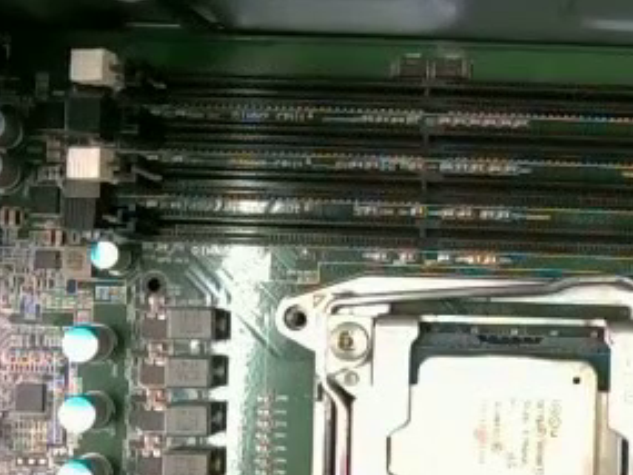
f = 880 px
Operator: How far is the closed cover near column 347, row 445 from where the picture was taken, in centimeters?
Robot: It's 18.7 cm away.
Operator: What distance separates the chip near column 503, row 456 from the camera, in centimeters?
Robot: Roughly 17.9 cm from the viewpoint.
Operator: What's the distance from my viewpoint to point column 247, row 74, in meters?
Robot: Depth: 0.203 m.
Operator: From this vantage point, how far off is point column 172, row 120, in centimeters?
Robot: Somewhere near 20.3 cm.
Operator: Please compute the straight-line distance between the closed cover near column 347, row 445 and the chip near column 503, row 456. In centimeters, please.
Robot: Roughly 3.3 cm.
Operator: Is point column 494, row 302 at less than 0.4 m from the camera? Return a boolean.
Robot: true
